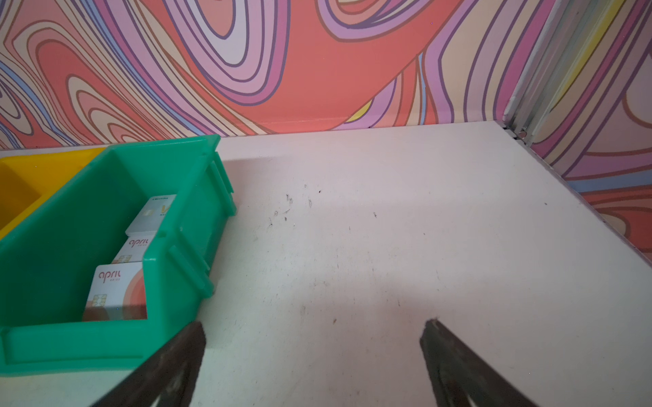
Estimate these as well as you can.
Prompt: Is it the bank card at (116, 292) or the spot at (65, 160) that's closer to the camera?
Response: bank card at (116, 292)

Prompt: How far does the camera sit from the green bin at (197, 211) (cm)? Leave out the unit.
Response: 18.9

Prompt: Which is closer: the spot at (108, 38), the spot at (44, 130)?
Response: spot at (108, 38)

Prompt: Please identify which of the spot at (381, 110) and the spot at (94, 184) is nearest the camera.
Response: spot at (94, 184)

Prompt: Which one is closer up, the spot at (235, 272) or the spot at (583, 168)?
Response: spot at (235, 272)

